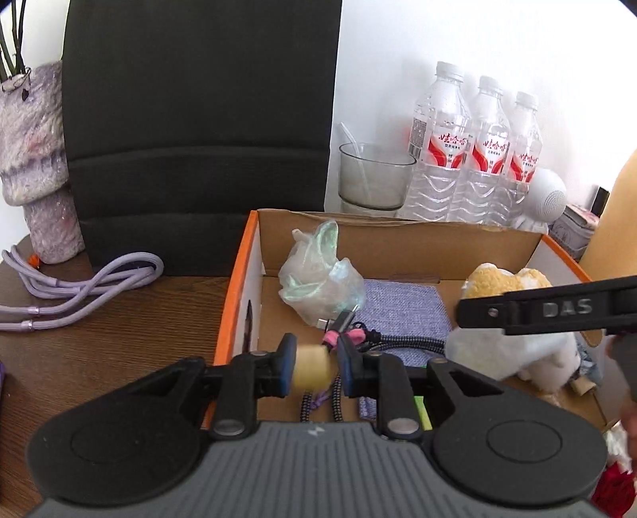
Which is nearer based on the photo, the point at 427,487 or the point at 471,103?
the point at 427,487

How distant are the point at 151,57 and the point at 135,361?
0.241 metres

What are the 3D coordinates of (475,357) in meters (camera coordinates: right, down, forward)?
(0.101, 0.058, 0.165)

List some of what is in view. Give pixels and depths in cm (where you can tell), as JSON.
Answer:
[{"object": "swab box", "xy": [477, 351], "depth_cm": 16.3}, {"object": "purple cord", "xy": [87, 287]}, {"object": "orange-rimmed cardboard box", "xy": [235, 295], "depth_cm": 16.1}, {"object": "small yellow block", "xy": [311, 367]}, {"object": "black paper bag", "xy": [199, 120], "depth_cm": 20.1}, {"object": "braided cable", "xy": [398, 342]}]

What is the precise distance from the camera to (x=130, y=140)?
0.660ft

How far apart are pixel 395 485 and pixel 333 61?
0.233 metres

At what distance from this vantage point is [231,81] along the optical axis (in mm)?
186

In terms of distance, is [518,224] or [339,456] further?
[518,224]

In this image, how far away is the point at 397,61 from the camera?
272 millimetres

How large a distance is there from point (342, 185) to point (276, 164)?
0.105m

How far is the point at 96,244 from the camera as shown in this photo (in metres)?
0.249

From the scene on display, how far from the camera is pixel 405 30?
247 millimetres

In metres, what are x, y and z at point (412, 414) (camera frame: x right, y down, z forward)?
(0.023, 0.036, 0.064)

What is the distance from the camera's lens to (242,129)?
20.9cm

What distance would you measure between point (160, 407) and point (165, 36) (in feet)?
0.809

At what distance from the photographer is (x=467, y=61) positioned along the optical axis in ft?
0.873

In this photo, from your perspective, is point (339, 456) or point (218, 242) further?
point (218, 242)

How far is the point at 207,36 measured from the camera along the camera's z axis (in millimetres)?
162
